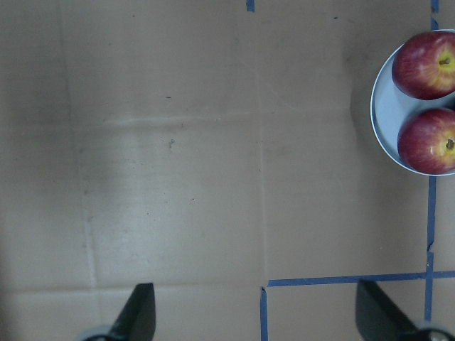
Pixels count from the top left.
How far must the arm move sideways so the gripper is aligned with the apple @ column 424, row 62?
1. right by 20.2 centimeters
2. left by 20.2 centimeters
1. right by 20.2 centimeters

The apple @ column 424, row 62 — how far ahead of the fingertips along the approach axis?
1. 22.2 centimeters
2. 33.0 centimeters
1. 22.2 centimeters

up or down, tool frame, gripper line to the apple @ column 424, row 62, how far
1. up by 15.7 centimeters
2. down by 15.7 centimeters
1. up by 15.7 centimeters

